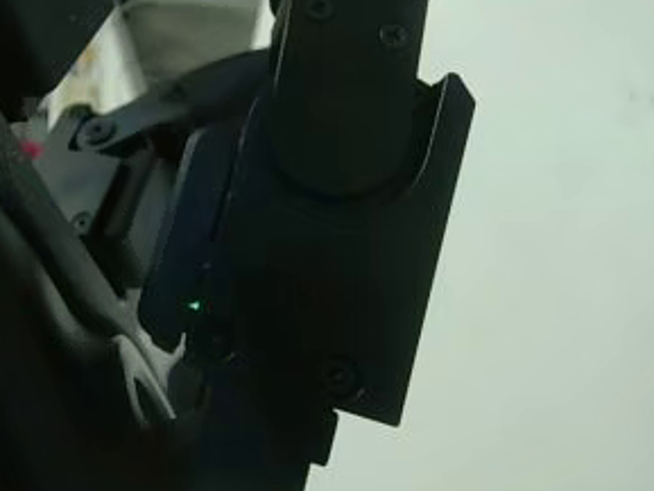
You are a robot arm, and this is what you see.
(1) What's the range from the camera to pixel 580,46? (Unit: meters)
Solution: 0.289m
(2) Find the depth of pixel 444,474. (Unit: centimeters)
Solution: 37.2cm
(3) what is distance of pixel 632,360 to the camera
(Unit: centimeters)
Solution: 27.0cm
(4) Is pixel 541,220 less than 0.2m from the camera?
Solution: nope
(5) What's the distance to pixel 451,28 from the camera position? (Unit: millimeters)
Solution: 362mm
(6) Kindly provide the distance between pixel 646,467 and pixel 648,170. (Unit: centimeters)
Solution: 10.4cm
